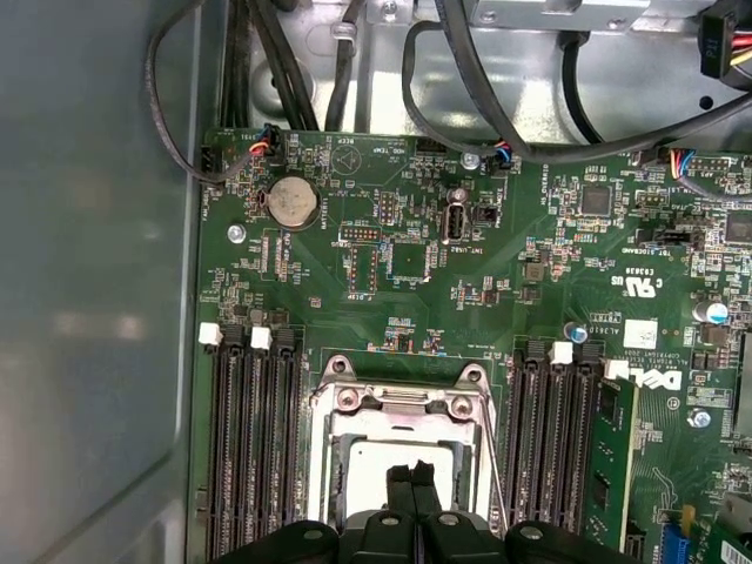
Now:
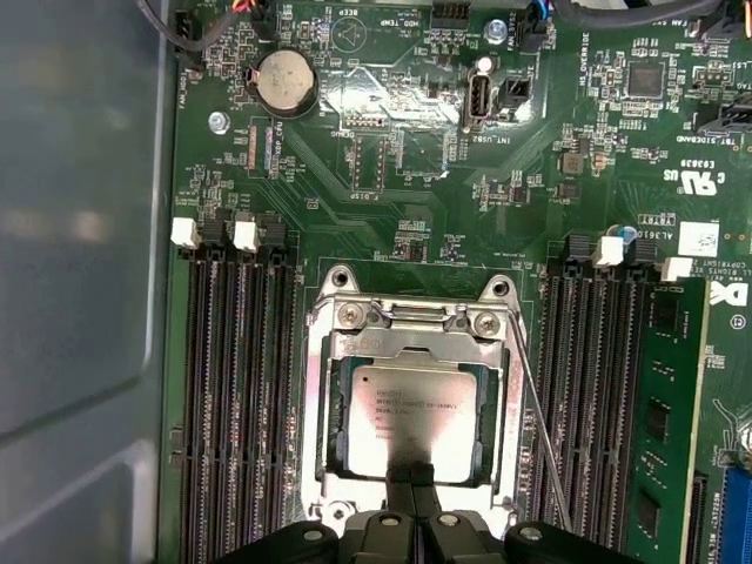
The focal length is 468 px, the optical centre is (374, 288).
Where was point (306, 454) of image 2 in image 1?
[310, 511]
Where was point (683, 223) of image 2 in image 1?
[627, 321]
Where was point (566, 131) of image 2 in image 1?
[530, 243]
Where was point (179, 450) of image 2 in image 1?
[203, 507]
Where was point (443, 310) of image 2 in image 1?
[425, 395]
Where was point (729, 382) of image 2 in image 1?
[666, 453]
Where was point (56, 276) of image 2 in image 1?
[114, 391]
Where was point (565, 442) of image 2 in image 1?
[528, 503]
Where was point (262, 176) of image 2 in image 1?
[273, 279]
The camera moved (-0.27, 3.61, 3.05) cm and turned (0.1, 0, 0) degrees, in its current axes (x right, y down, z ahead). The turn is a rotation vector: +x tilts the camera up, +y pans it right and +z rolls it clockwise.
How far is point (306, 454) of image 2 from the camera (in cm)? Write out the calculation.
Match in image 1: (310, 511)
Lens distortion: small
Without the rotation = (310, 511) rotated by (-0.1, 0, 0) degrees = (310, 512)
Disparity in y = 512 − 454 = 58 px
Pixels from centre = 512 − 288 = 224 px
Depth = (focal length × move down − pixels from centre × move ahead) / disparity = (468 × 3.61 − 224 × 3.05) / 58 = (1689.48 − 683.2) / 58 = 1006.28 / 58 = 17.3 cm
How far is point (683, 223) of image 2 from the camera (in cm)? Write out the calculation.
Match in image 1: (627, 321)
Lens distortion: small
Without the rotation = (627, 321) rotated by (-0.1, 0, 0) degrees = (627, 322)
Disparity in y = 322 − 223 = 99 px
Pixels from centre = 322 − 288 = 34 px
Depth = (focal length × move down − pixels from centre × move ahead) / disparity = (468 × 3.61 − 34 × 3.05) / 99 = (1689.48 − 103.7) / 99 = 1585.78 / 99 = 16.0 cm
